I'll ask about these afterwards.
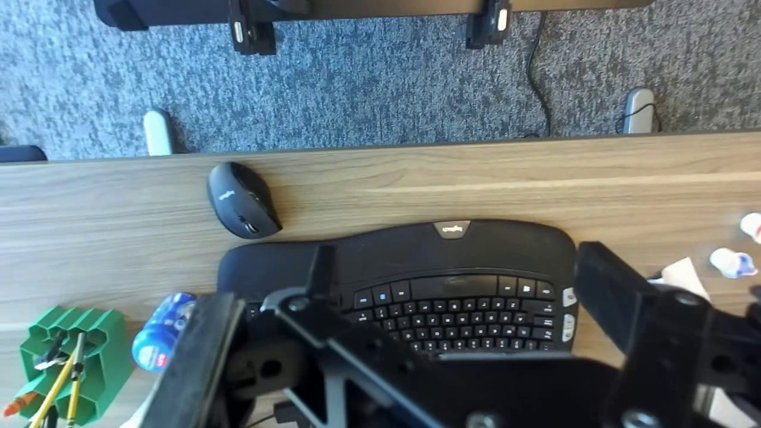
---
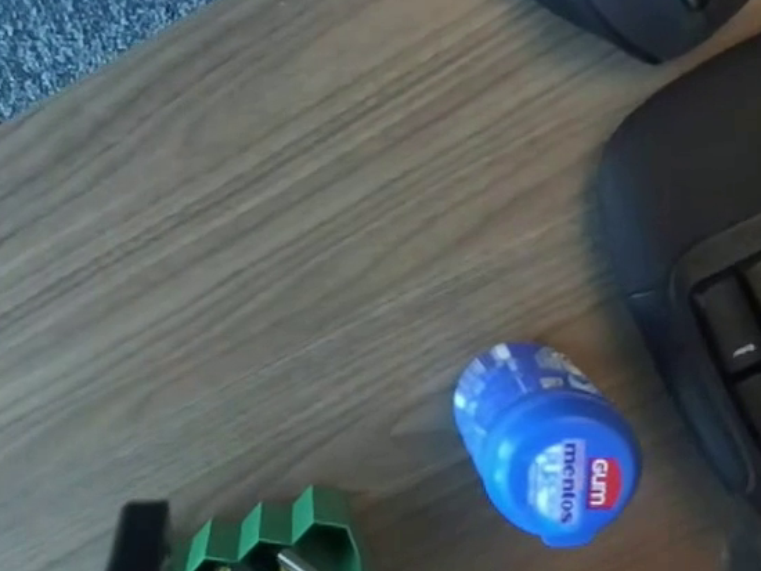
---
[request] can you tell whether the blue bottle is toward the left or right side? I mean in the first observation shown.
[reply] Left
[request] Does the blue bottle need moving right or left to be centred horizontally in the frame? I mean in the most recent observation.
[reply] Left
